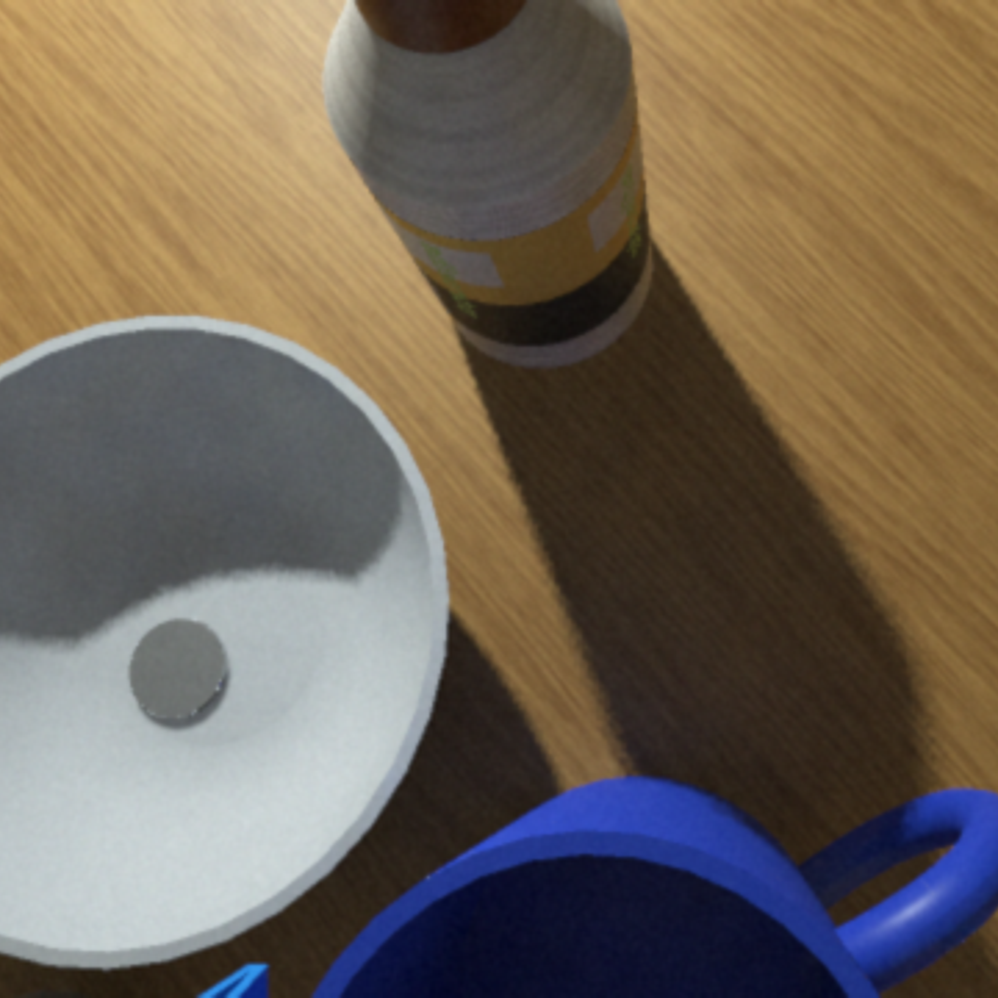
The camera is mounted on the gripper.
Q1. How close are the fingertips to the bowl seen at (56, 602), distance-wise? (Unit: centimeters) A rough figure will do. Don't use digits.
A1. eighteen centimetres

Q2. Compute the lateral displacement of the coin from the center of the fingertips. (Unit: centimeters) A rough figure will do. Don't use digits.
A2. eleven centimetres left

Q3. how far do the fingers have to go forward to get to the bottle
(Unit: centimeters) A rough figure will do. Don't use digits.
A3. three centimetres

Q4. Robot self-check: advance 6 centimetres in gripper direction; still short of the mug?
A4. yes

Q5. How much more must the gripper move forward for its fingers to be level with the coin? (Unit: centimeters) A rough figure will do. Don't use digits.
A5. nine centimetres

